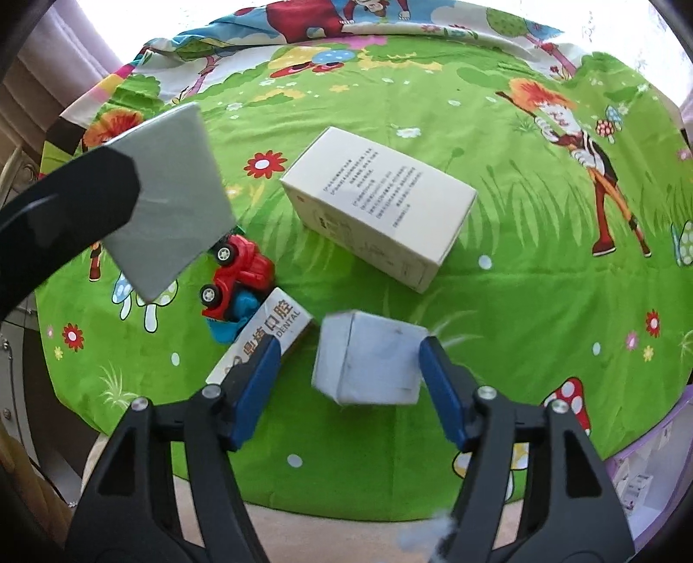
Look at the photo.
<question>Estimate the real-world distance between the surface at (x=191, y=411) and the surface at (x=381, y=368).</question>
<answer>77 mm</answer>
<question>Please compute the straight-line distance between the surface at (x=499, y=195) and the surface at (x=426, y=125).</question>
<answer>90 mm</answer>
<question>what depth is the surface at (x=164, y=412) at</question>
<answer>63 mm</answer>
<question>Identify the one closer to the camera: the surface at (x=254, y=53) or the surface at (x=381, y=368).</question>
<answer>The surface at (x=381, y=368)</answer>
<question>What's the distance to the surface at (x=499, y=195) from the camera position?</question>
<answer>176 mm</answer>
<question>Is the camera more than 400 mm away from the surface at (x=426, y=125)? Return a boolean.</question>
<answer>False</answer>
<question>The surface at (x=191, y=411) is how far from the camera?</question>
<answer>63 mm</answer>
<question>What's the distance to the surface at (x=285, y=117) from the camera position?</question>
<answer>228 mm</answer>
